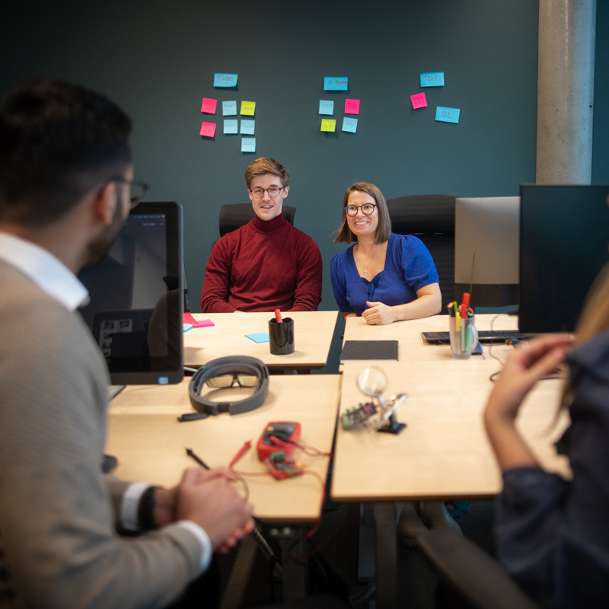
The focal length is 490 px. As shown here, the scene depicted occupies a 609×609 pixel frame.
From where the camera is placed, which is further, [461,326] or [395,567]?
[461,326]

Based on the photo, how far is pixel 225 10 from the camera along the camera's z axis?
3.35 meters

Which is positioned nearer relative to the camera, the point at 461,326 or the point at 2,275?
the point at 2,275

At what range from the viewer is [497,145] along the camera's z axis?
3279 mm

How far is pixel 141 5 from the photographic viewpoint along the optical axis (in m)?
3.43

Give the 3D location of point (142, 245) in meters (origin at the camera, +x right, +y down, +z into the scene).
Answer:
(-0.39, -0.14, 1.20)

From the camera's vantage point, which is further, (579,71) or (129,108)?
(129,108)

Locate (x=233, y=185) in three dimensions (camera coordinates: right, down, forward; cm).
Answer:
(-51, -86, 353)

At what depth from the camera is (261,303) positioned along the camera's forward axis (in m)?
2.64

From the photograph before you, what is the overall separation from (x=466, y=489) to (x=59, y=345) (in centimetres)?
64

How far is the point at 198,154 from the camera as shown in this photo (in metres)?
3.54

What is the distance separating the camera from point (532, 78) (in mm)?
3195

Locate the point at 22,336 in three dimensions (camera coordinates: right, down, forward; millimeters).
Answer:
(-314, 36, 545)

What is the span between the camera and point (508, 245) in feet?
5.21

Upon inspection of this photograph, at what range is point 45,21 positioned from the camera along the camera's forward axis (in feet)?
11.6

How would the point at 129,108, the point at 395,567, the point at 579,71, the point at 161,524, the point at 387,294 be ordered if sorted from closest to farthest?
the point at 161,524, the point at 395,567, the point at 387,294, the point at 579,71, the point at 129,108

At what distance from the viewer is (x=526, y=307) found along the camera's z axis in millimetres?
1232

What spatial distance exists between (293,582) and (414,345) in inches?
34.3

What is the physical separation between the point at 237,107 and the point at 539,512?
3392 mm

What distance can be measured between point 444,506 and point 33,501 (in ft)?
4.72

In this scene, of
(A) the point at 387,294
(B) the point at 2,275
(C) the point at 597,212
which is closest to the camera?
(B) the point at 2,275

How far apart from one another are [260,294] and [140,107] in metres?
1.87

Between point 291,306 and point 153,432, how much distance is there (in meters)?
1.67
